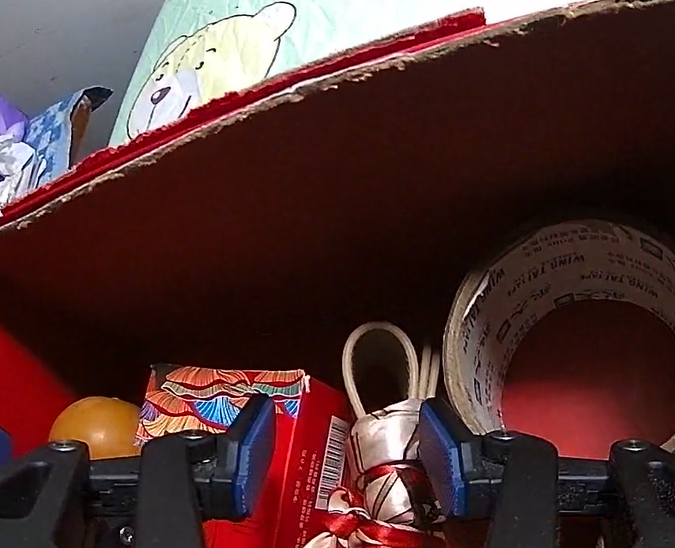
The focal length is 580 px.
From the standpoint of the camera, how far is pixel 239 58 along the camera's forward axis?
402 millimetres

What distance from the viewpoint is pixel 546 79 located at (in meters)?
0.131

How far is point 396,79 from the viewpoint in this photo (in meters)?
0.135

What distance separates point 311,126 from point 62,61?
599 millimetres

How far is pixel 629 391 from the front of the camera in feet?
0.612

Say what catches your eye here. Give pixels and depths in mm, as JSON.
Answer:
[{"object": "tape roll", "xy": [577, 257], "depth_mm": 182}]

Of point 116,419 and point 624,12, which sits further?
point 116,419

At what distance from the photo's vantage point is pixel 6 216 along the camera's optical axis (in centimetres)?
19.9

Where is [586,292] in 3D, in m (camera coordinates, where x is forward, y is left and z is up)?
(0.204, -0.091, -0.007)

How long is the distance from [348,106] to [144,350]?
0.207 meters

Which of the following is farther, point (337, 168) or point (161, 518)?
point (337, 168)

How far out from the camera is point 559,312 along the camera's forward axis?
212 mm

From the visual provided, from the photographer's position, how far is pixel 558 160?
158mm

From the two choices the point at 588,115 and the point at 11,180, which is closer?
the point at 588,115

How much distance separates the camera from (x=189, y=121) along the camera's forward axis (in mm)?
160

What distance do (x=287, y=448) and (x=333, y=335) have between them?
0.076m

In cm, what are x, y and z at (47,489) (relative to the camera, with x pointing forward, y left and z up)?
(7.3, 4.2, -3.1)

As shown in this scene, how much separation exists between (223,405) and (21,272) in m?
0.104
